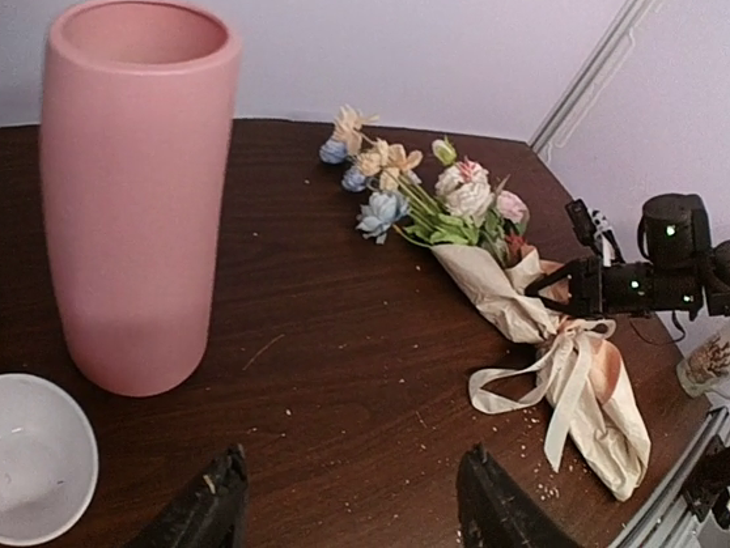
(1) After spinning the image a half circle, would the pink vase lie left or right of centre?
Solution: right
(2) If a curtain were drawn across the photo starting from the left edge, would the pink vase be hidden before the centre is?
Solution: yes
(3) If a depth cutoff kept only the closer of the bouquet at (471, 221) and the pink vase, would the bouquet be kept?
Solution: no
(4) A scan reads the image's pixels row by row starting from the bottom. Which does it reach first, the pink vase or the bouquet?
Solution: the bouquet
